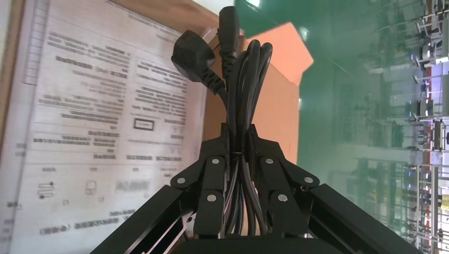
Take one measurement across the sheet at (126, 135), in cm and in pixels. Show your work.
True size ≈ 14.9 cm
Endpoints: (29, 123), (196, 145)
Size in pixels = sqrt((196 - 29)^2 + (145 - 123)^2) = 168 px
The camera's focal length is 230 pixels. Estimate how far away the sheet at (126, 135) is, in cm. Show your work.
Depth = focal length * true size / size in pixels = 230 * 14.9 / 168 = 20.4 cm
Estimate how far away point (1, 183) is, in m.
0.152
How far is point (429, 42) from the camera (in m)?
3.052
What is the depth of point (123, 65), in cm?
20.6
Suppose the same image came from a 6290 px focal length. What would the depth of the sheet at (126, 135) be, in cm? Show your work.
Depth = focal length * true size / size in pixels = 6290 * 14.9 / 168 = 557.9 cm
